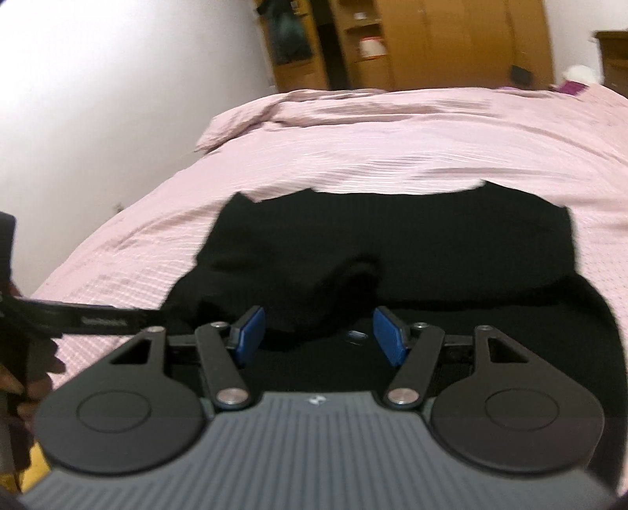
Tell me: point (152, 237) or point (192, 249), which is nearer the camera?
Point (192, 249), I think.
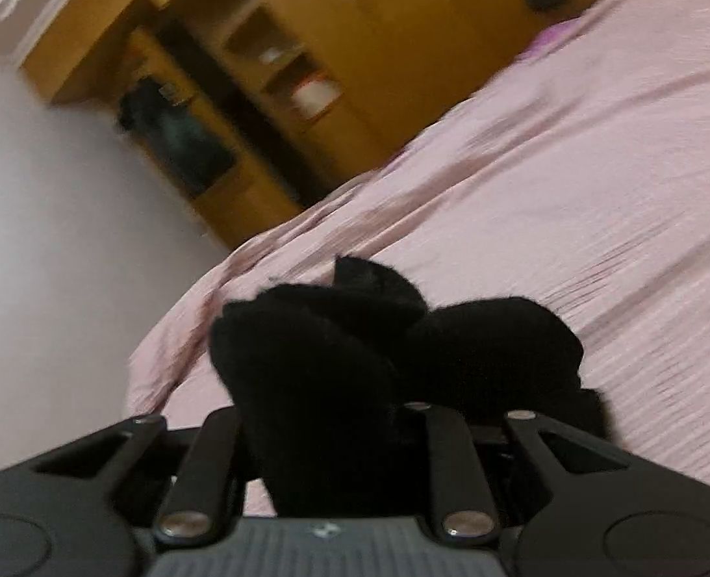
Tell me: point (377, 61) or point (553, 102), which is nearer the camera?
Point (553, 102), I think.
